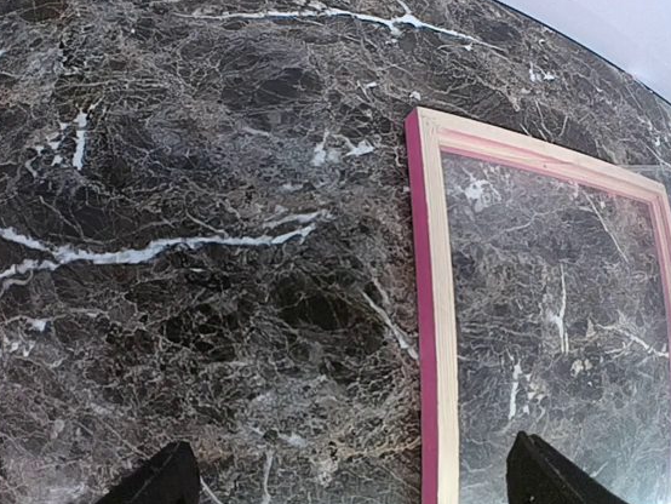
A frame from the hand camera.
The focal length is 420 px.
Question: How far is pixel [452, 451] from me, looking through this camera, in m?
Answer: Around 0.213 metres.

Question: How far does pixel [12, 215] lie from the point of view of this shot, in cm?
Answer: Around 18.6 centimetres.

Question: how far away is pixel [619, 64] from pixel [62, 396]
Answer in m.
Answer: Around 0.703 metres.

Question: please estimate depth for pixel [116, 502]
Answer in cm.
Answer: Around 6.3 centimetres.

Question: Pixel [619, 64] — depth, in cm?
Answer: Around 45.5 centimetres.

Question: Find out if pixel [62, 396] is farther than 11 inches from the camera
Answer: No.

